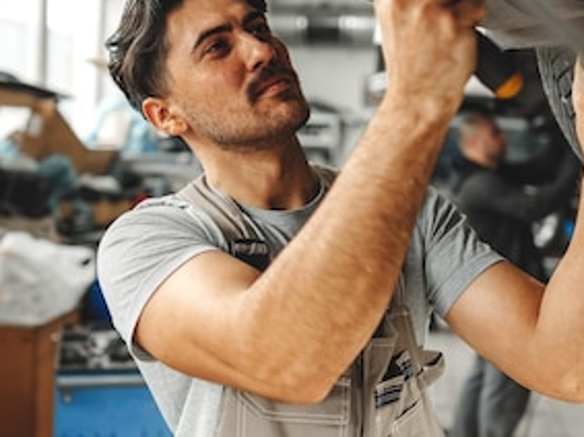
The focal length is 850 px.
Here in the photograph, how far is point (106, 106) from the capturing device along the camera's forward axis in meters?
5.08

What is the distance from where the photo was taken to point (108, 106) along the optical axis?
5.07 m

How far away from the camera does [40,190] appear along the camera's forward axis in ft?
11.4

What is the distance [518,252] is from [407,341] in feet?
6.72

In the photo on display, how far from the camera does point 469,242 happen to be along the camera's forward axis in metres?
1.15

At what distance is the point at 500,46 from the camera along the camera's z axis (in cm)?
101

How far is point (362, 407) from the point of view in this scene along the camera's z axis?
101 centimetres

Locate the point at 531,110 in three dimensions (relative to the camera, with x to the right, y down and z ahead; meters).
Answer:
(1.04, -0.47, 3.65)

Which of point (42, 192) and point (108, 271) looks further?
point (42, 192)

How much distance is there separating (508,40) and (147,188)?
12.8ft

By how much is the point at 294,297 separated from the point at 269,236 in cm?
35

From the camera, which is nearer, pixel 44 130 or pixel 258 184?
pixel 258 184

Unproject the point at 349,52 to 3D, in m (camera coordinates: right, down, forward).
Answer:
(0.53, -1.51, 7.66)

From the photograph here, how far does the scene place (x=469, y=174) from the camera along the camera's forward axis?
3.05m

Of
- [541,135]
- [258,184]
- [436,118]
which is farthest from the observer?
[541,135]

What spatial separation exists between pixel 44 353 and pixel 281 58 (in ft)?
6.94

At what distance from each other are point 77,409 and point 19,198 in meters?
1.32

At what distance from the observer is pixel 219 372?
86 cm

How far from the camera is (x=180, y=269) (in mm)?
908

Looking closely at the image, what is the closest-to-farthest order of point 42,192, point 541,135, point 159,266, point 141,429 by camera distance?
1. point 159,266
2. point 141,429
3. point 42,192
4. point 541,135

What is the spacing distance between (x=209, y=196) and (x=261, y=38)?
23cm

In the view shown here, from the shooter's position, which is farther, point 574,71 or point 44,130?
point 44,130

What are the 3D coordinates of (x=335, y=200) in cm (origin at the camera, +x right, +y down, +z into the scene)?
(4, -2, 74)
